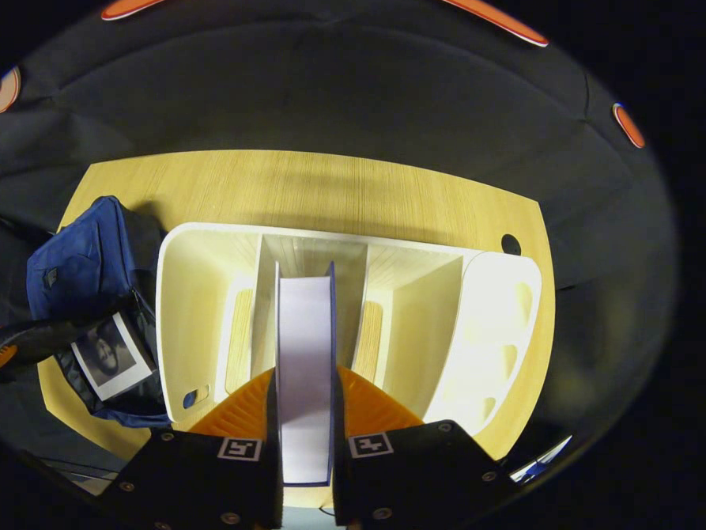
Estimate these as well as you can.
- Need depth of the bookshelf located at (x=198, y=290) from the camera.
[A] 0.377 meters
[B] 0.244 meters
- B
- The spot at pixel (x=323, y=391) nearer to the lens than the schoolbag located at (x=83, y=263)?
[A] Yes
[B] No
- A
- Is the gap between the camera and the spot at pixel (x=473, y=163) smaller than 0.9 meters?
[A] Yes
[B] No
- A
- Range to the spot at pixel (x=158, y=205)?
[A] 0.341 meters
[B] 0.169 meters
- A
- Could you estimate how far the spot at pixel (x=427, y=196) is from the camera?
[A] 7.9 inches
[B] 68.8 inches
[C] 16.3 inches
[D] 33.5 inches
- C
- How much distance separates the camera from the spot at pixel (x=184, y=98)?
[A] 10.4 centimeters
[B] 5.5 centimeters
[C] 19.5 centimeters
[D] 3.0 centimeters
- C
